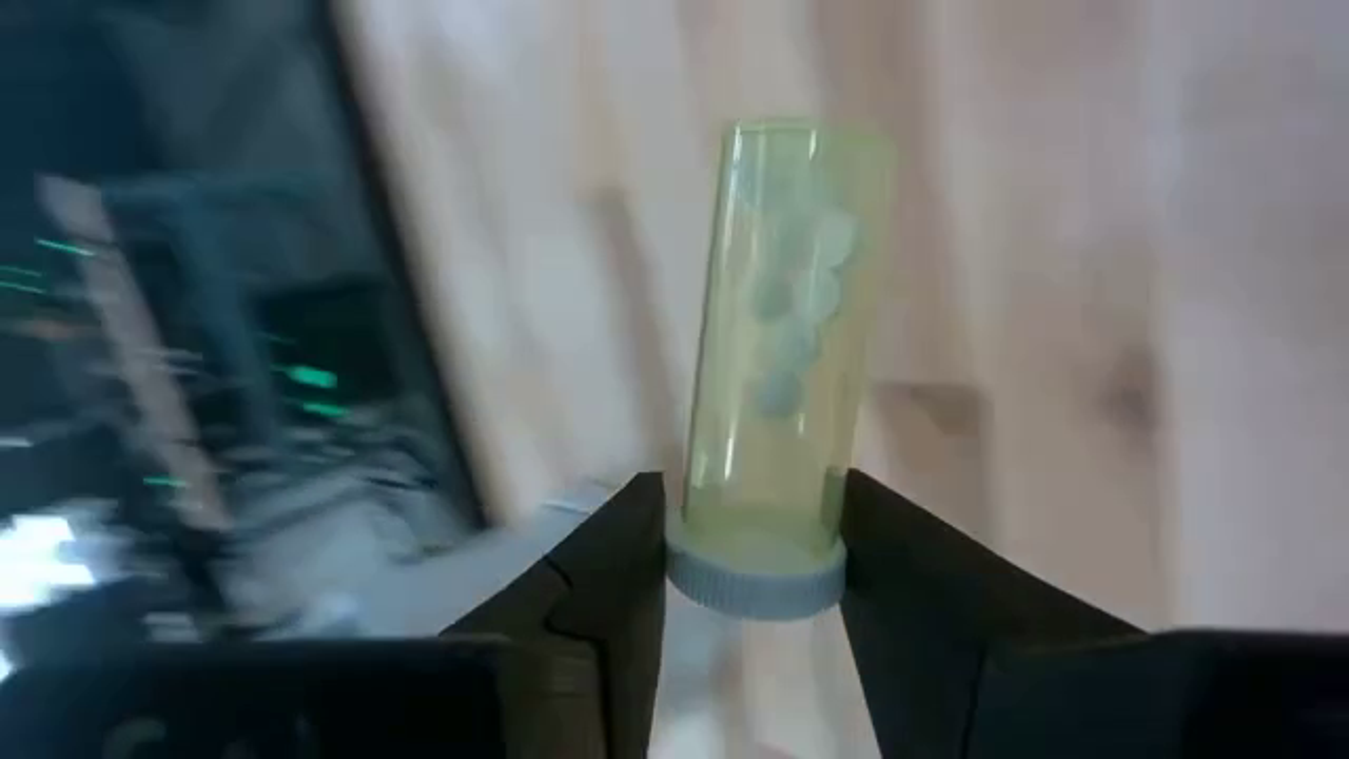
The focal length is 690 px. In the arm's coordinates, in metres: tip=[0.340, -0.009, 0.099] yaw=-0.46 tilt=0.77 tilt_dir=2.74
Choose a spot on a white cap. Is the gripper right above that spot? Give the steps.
White cap: pixel (755, 578)
Going straight down, the gripper lands at: (1005, 344)
Gap right in the image ≈ 0.017 m (as if seen from straight overhead; perspective puts the point's pixel left of the landing spot)
Gap up in the image ≈ 0.006 m (as if seen from straight overhead; perspective puts the point's pixel below the landing spot)
Image right, in the arm's axes = (cos(yaw), sin(yaw)) = (cos(-0.46), sin(-0.46)) = (0.896, -0.444)
Image up, in the arm's axes = (-sin(yaw), cos(yaw)) = (0.444, 0.896)
Move = gap right × image right + gap up × image up = 0.017 × (0.896, -0.444) + 0.006 × (0.444, 0.896) = (0.018, -0.002) m
Target = tip + move = (0.340, -0.009) + (0.018, -0.002) = (0.358, -0.011) m
Distance to move = √(0.018² + (-0.002)²) = 0.018 m
Lined up (within 0.02 m)? 0.018 < 0.02, so yes
